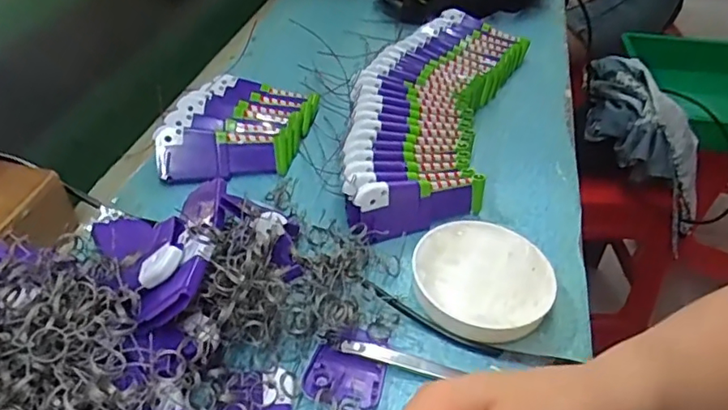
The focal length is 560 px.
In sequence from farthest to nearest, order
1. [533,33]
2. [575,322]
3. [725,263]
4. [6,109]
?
[6,109]
[725,263]
[533,33]
[575,322]

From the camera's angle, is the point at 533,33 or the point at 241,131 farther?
the point at 533,33

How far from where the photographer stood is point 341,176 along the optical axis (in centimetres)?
47.1

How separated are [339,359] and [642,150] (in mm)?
694

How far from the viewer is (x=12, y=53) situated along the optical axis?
1627 mm

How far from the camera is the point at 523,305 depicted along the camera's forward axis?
0.416 meters

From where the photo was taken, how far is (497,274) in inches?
17.07

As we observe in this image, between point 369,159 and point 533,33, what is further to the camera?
point 533,33

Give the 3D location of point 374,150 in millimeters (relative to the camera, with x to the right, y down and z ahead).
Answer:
(10, -48, 491)

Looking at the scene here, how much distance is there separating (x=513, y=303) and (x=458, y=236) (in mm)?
73

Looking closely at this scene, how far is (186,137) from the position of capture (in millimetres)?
512

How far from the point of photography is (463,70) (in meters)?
0.631

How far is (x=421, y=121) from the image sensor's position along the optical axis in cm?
54.0

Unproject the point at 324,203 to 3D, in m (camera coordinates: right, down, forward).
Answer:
(-0.035, -0.001, 0.495)

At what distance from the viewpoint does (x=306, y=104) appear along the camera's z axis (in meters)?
0.577

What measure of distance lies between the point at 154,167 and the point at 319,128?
0.173 meters

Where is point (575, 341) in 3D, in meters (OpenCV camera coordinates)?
(0.156, 0.101, 0.412)

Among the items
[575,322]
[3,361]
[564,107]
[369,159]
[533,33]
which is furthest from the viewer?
[533,33]

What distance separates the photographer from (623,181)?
91.9cm

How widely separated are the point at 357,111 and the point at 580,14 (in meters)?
1.027

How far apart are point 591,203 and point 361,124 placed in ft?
1.805

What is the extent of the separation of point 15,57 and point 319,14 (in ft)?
4.268

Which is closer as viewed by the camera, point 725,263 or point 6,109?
point 725,263
